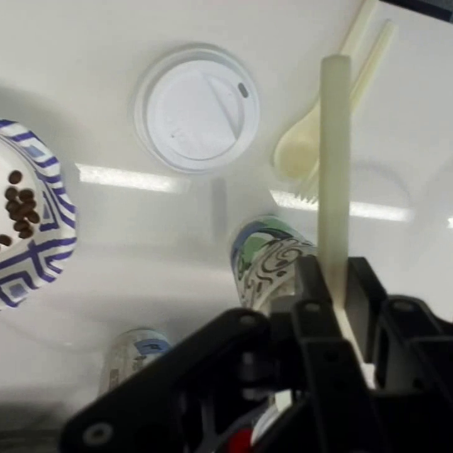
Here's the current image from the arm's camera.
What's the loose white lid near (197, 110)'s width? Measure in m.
0.089 m

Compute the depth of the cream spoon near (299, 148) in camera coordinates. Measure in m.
0.361 m

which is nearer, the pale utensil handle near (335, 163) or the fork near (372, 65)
The pale utensil handle

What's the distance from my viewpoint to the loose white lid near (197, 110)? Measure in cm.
31.7 cm

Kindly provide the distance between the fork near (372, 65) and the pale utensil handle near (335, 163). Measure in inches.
9.1 in

